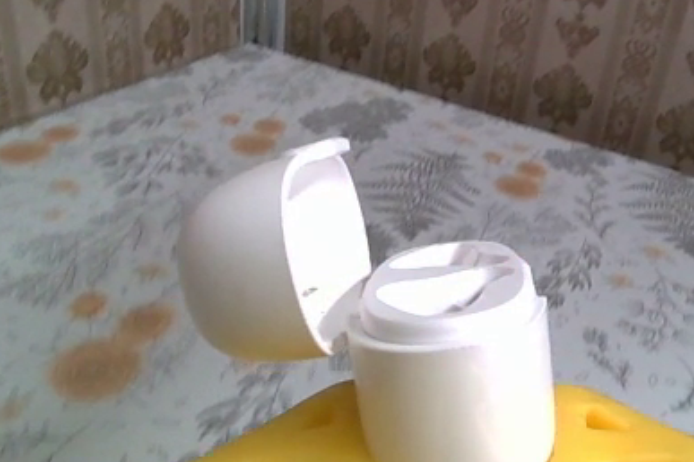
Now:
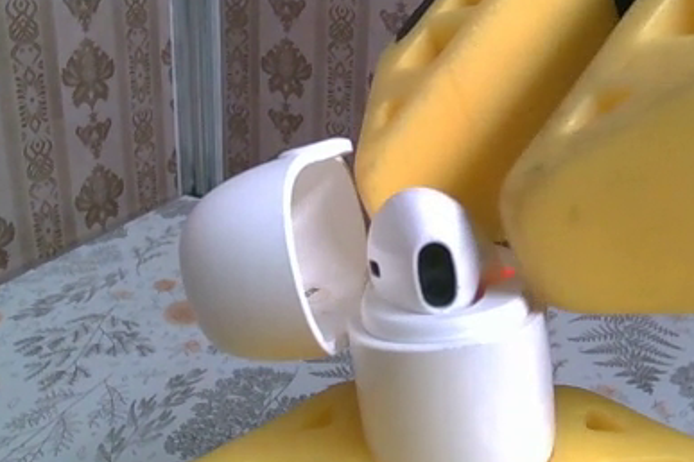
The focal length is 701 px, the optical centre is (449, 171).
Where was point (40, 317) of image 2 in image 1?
[115, 135]
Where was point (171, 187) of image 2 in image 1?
[233, 35]
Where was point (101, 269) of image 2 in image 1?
[169, 100]
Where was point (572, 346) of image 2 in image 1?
[623, 210]
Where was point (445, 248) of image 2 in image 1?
moved
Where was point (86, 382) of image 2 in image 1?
[159, 193]
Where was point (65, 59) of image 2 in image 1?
out of view
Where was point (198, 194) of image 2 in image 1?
[260, 43]
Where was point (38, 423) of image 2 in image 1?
[117, 223]
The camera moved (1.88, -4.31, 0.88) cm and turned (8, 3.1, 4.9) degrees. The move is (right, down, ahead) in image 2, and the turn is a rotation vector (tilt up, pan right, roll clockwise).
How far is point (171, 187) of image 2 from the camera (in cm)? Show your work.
Same point in image 1: (233, 35)
Lens distortion: small
With the camera's turn undone = (233, 35) rotated by (-8, -3.1, -4.9) degrees = (188, 153)
Disparity in y = 153 − 187 = -34 px
Pixels from centre = 153 − 171 = -18 px
Depth = (focal length × move down − pixels from centre × move ahead) ÷ disparity = (701 × (-4.31) − (-18) × 0.88) ÷ (-34) = (-3021.31 − (-15.84)) ÷ (-34) = -3005.47 ÷ (-34) = 88.4 cm
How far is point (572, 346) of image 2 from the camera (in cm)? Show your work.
Same point in image 1: (623, 210)
Lens distortion: small
With the camera's turn undone = (623, 210) rotated by (-8, -3.1, -4.9) degrees = (593, 295)
Disparity in y = 295 − 346 = -51 px
Pixels from centre = 295 − 171 = 124 px
Depth = (focal length × move down − pixels from centre × move ahead) ÷ disparity = (701 × (-4.31) − 124 × 0.88) ÷ (-51) = (-3021.31 − 109.12) ÷ (-51) = -3130.43 ÷ (-51) = 61.4 cm
